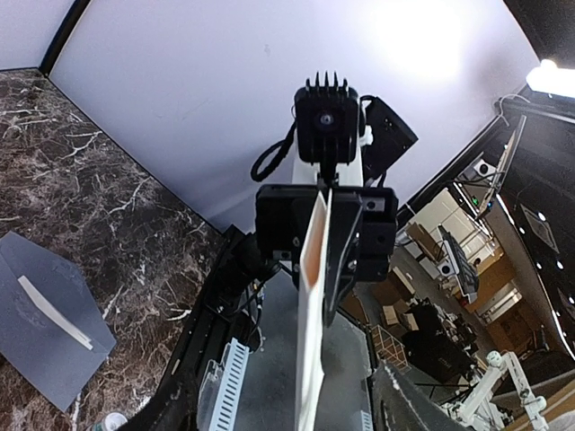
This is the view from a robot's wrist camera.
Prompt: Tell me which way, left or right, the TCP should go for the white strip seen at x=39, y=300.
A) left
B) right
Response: A

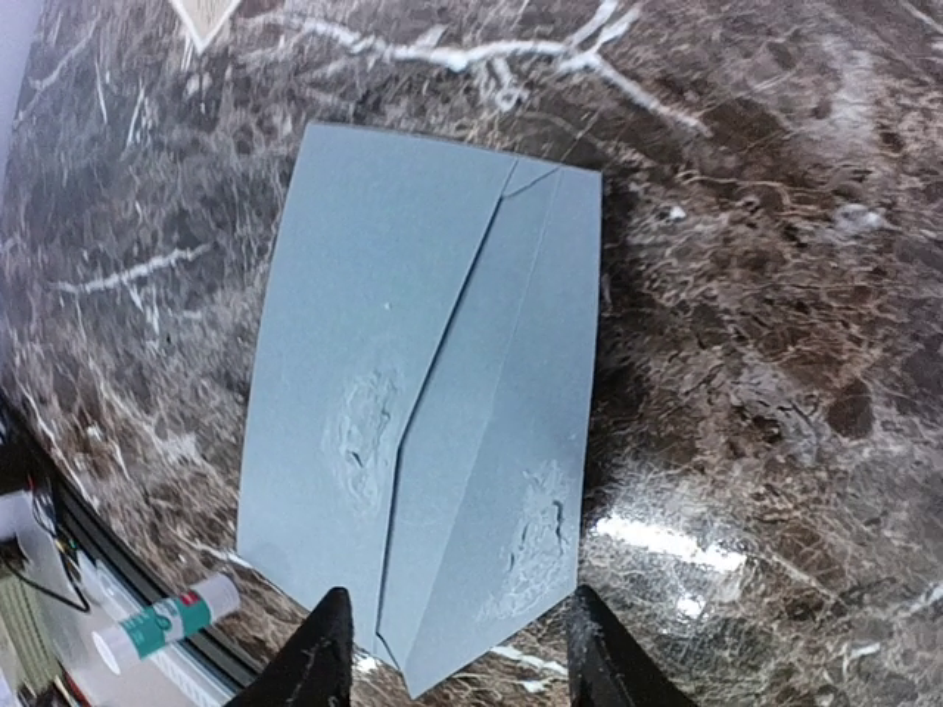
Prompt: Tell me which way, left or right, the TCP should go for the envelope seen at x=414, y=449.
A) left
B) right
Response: A

